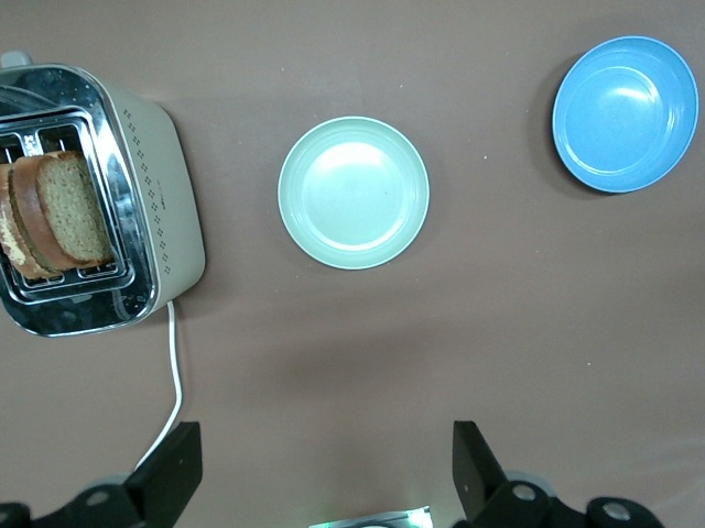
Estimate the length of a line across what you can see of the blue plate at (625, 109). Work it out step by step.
True size ≈ 19.9 cm
Edge pixels: (625, 36), (625, 191)
Apparent size = 191 − 36 = 155 px
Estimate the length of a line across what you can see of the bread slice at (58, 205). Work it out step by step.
True size ≈ 9.9 cm
Edge pixels: (44, 155), (75, 266)
Apparent size = √((75 − 44)² + (266 − 155)²) = 115 px
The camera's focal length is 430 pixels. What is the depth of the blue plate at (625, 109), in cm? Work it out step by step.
Depth = focal length × true size ÷ apparent size = 430 × 19.9 ÷ 155 = 55.2 cm
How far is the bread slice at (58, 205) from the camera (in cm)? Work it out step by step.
Depth = focal length × true size ÷ apparent size = 430 × 9.9 ÷ 115 = 37.0 cm
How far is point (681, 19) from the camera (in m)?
0.562
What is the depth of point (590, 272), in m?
0.620
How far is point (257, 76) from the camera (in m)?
0.551
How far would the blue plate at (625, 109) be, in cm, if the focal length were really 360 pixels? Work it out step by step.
Depth = focal length × true size ÷ apparent size = 360 × 19.9 ÷ 155 = 46.2 cm
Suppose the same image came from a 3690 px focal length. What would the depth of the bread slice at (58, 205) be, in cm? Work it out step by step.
Depth = focal length × true size ÷ apparent size = 3690 × 9.9 ÷ 115 = 317.7 cm
